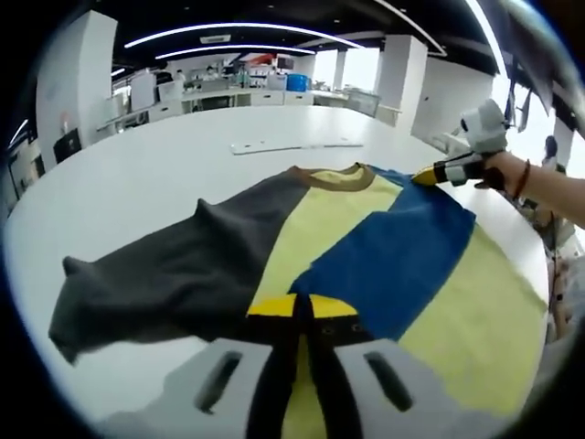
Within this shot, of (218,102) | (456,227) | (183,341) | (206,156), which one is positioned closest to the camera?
(183,341)

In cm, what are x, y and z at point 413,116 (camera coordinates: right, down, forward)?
(266.0, -231.6, 353.5)

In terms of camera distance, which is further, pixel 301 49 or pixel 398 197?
pixel 301 49

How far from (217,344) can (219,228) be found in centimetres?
11.3

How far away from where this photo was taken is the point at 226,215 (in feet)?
0.569

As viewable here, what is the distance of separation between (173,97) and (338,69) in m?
5.661

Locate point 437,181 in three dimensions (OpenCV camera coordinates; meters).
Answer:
(0.220, -0.054, 0.250)

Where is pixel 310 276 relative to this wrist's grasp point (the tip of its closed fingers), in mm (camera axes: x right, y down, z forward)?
(10, -6, 11)

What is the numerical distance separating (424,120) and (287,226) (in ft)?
17.717

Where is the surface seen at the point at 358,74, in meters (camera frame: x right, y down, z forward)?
(1.744, -4.208, 4.461)

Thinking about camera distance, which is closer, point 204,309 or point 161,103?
point 204,309

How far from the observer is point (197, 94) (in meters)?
1.872

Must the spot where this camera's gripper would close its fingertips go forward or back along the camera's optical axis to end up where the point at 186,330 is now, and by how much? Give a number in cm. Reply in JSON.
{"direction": "back", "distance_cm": 3.0}

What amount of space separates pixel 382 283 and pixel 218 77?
21.164ft

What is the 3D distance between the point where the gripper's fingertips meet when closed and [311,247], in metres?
0.046

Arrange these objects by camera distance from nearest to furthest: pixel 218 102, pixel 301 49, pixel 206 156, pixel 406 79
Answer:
1. pixel 206 156
2. pixel 218 102
3. pixel 406 79
4. pixel 301 49

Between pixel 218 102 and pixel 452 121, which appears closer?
pixel 218 102

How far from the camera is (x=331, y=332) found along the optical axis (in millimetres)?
73

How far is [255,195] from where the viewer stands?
0.691 ft

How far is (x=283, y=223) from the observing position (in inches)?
7.13

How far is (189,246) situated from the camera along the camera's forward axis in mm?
145

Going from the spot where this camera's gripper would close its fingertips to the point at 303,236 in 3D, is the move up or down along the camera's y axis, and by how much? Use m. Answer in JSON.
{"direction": "up", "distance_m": 0.031}

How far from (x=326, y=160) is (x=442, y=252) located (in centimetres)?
23.3

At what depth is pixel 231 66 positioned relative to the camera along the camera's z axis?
14.155ft

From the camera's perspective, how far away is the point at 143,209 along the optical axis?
177 millimetres

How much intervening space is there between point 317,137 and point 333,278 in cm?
36.8

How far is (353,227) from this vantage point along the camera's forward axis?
186 millimetres
